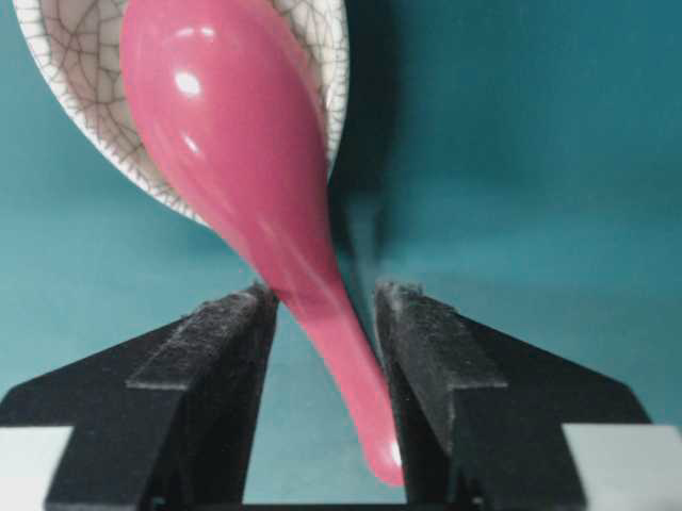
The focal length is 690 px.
In this picture, how far from the camera is the spoon at (230, 138) in cm? No need to be exact.
Answer: roughly 16cm
need distance the point at (39, 356) to the point at (83, 73)
Use cm. No need to be exact.
Answer: roughly 8cm
Please report the distance between the lens and the point at (648, 301). Use cm. No need to be exact.
Answer: roughly 19cm
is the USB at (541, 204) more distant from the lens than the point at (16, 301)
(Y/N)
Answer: I don't see the USB anywhere in the frame.
